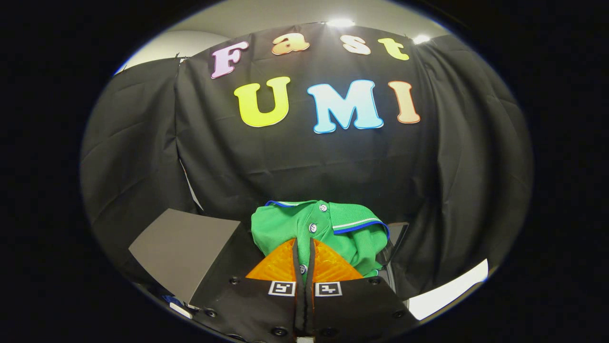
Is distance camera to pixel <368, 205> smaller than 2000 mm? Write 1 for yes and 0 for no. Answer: 1
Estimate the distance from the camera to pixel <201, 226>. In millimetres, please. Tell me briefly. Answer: Roughly 300 mm from the viewpoint.
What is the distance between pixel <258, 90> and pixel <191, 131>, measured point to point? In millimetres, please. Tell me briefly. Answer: Close to 494 mm.
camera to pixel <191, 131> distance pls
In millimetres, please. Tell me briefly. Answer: Maybe 693 mm.
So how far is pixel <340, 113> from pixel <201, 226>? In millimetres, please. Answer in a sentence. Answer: The distance is about 785 mm.
